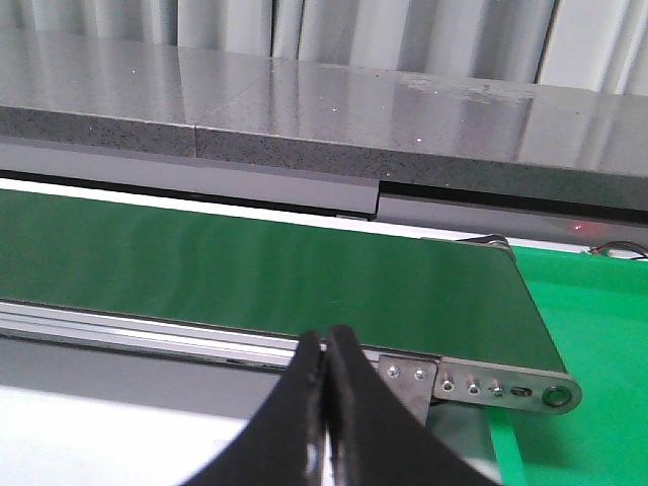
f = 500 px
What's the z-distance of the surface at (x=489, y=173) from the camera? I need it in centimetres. 55.2 cm
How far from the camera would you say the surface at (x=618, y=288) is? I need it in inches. 19.3 in
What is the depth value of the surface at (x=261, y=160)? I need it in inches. 22.8 in
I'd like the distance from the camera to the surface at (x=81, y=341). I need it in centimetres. 31.5 cm
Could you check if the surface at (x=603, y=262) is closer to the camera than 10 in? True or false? false
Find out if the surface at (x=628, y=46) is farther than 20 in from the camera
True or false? true
